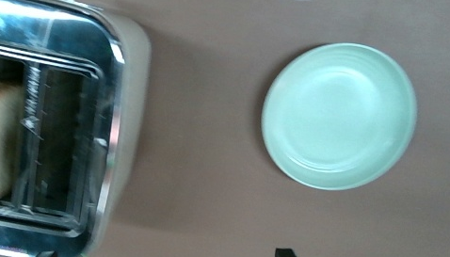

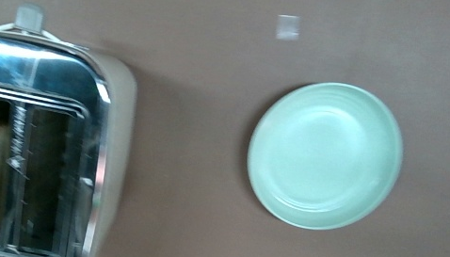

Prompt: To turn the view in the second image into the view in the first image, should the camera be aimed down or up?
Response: Down

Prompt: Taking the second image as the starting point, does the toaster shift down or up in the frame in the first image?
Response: Up

